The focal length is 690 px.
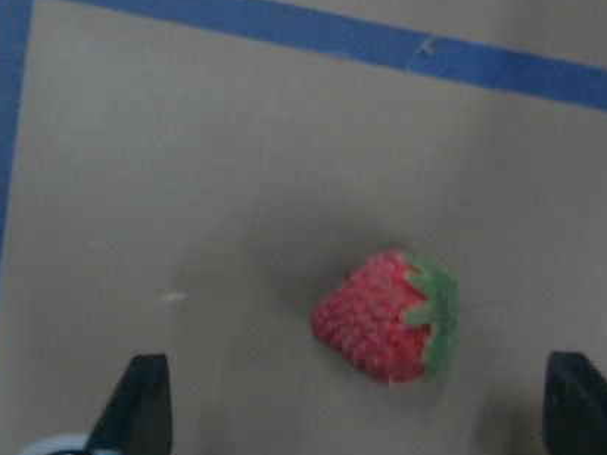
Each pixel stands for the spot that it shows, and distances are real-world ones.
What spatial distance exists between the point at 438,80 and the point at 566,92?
3.2cm

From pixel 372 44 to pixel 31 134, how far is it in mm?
86

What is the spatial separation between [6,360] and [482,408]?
0.425 ft

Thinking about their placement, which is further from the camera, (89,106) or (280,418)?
(280,418)

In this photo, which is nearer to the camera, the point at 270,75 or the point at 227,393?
the point at 270,75

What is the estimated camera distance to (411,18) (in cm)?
16.4

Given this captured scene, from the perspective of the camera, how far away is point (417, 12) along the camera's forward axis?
16.3 centimetres

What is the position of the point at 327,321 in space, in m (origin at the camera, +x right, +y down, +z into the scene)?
(0.006, 0.023, 0.170)

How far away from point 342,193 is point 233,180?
28 millimetres

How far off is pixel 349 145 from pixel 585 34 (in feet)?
0.205

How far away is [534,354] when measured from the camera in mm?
187

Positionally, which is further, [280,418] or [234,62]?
[280,418]

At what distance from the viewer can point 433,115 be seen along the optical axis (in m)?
0.170

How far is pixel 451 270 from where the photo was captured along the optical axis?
181 mm

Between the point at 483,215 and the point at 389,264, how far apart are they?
31mm

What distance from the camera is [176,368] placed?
18.6 centimetres

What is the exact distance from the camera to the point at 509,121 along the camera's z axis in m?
0.171

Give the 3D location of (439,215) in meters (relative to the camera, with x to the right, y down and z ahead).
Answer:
(0.035, -0.003, 0.177)

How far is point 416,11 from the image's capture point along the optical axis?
16.3cm

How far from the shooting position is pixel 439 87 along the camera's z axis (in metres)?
0.168

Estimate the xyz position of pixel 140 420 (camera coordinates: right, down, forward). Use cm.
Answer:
(-2.8, 3.4, 12.1)
